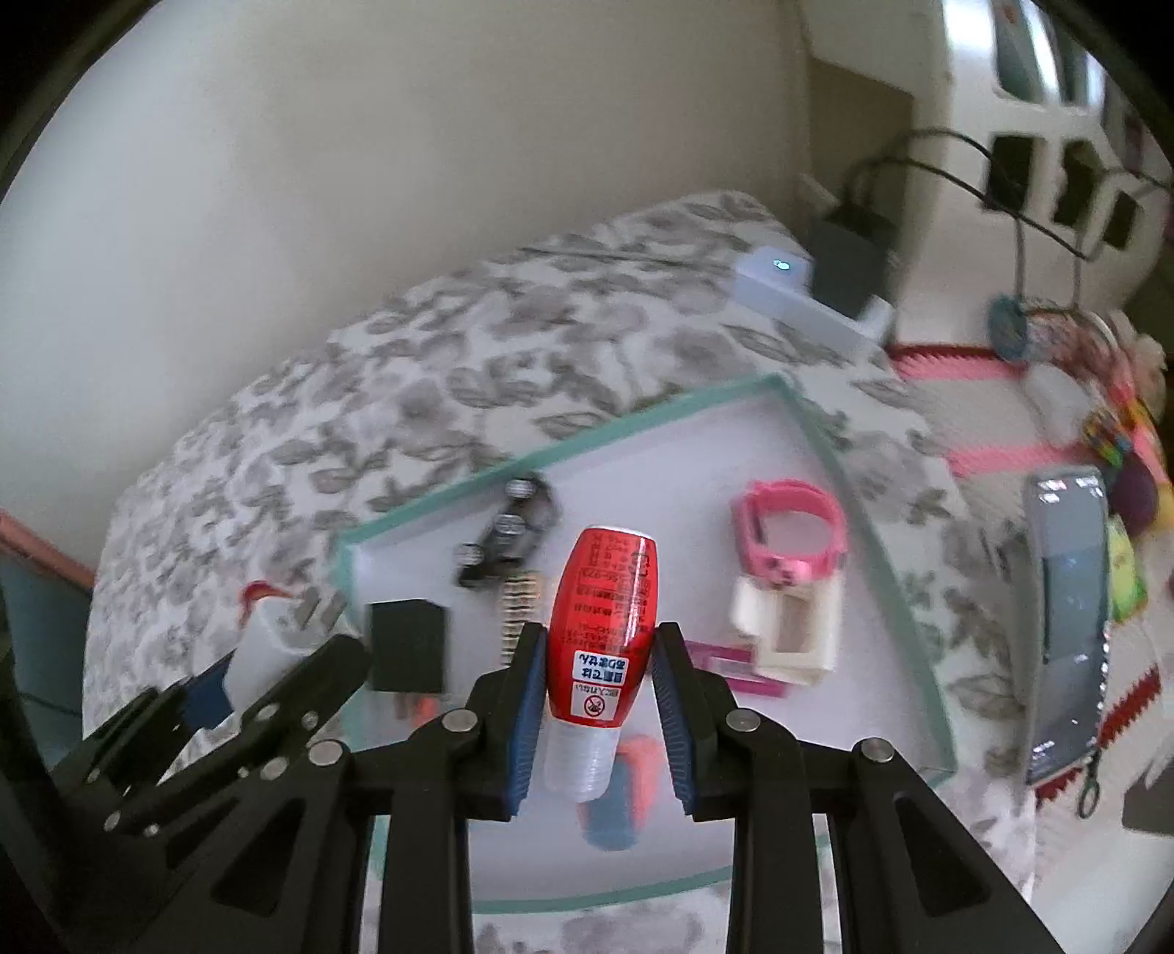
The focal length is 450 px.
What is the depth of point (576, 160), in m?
0.364
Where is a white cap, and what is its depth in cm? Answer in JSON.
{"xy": [580, 753], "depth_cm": 11.4}
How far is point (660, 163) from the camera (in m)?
0.375
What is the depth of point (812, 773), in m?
0.065
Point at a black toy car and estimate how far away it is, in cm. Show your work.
Location: (515, 531)
Edge pixels: (468, 587), (546, 482)
Apparent size = sqrt((546 - 468)**2 + (587 - 482)**2) = 131 px
Real size ~ 6.9 cm
Depth = focal length * real size / apparent size = 450 * 6.9 / 131 = 23.7 cm
